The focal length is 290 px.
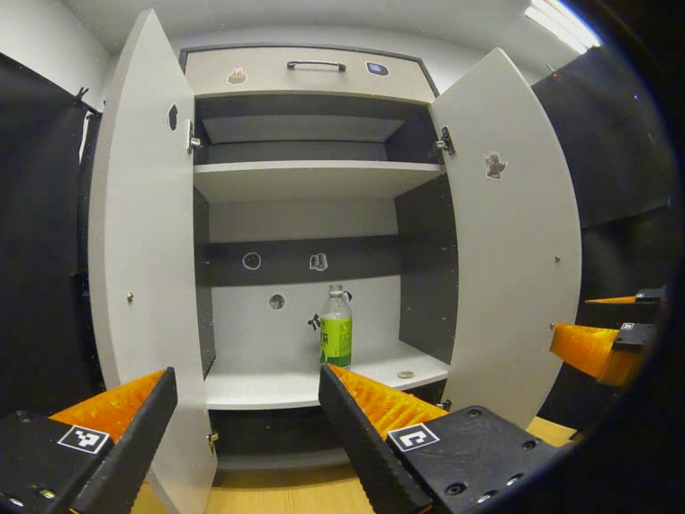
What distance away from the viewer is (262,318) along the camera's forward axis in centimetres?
66.9

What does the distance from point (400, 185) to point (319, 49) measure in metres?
0.377

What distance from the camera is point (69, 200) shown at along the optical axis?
686 mm

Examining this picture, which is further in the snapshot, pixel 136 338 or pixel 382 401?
pixel 136 338

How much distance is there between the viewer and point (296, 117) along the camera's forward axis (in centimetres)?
54.5

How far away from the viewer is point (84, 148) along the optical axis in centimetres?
73.8

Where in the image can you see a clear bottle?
(337, 328)

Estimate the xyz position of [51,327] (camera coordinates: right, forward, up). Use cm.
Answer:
(-91.4, 55.4, -29.9)

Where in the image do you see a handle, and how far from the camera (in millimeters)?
[317,66], 443 millimeters

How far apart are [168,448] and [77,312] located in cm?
93.8

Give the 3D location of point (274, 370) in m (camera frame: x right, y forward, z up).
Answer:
(-0.132, 0.581, -0.287)

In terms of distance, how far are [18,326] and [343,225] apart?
1.022 meters

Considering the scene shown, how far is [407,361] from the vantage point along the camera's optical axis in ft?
2.006

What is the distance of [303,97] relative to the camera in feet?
1.512

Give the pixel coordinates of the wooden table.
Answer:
[259, 509]

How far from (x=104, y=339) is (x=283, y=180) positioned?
1.432 ft

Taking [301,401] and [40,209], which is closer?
[301,401]

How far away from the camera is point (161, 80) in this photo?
0.744 feet

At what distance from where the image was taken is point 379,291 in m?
0.767

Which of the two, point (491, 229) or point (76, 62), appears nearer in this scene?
point (491, 229)
